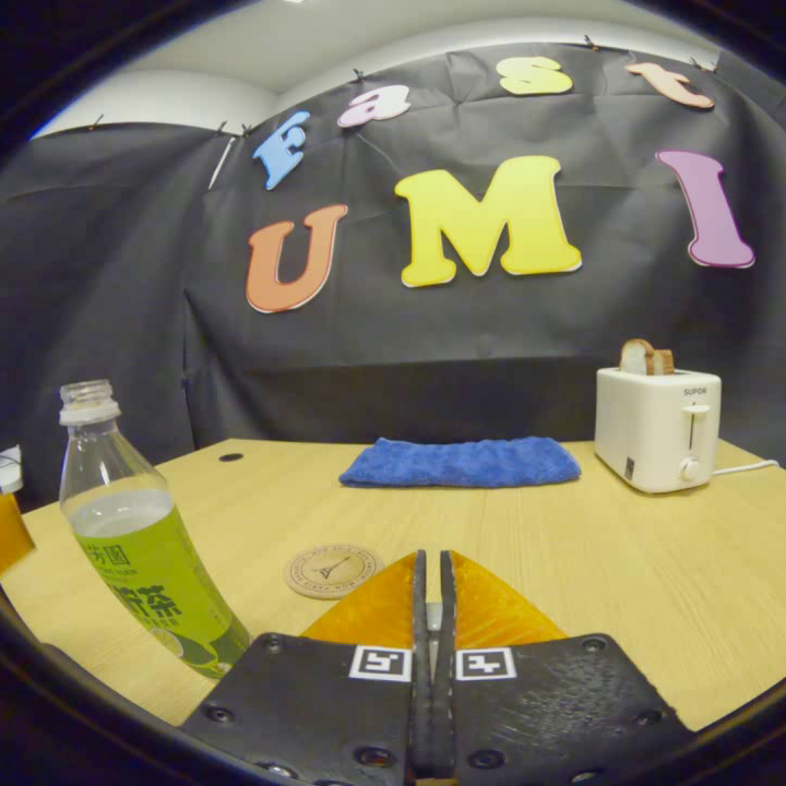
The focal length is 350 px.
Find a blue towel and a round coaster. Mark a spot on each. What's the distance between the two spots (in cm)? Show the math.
Blue towel: pixel (462, 462), depth ≈ 51.7 cm
Round coaster: pixel (333, 570), depth ≈ 26.0 cm
Gap in the image plane ≈ 14.2 cm
Depth gap = 51.7 − 26.0 = 25.7 cm
Total distance = √(gap in the image plane² + depth gap²) = √(14.2² + 25.7²) = 29.4 cm
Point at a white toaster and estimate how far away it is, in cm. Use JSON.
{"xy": [655, 429], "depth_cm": 34.9}
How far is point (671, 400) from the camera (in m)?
0.33
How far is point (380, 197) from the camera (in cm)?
65.6
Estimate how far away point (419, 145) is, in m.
0.61
